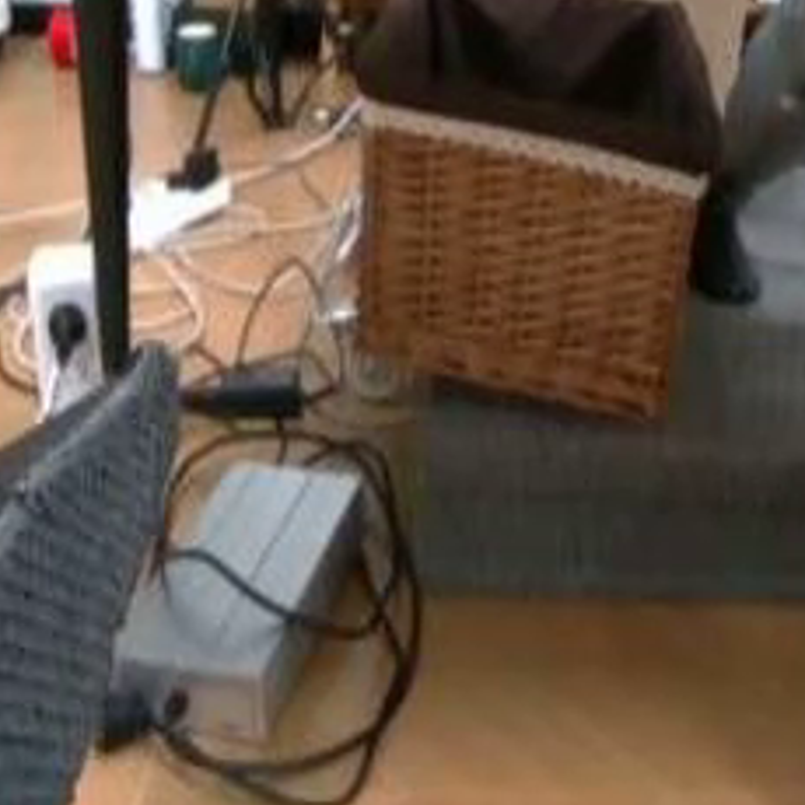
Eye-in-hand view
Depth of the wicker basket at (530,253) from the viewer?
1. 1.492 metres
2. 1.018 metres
2
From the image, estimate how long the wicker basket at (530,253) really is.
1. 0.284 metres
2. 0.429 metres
1
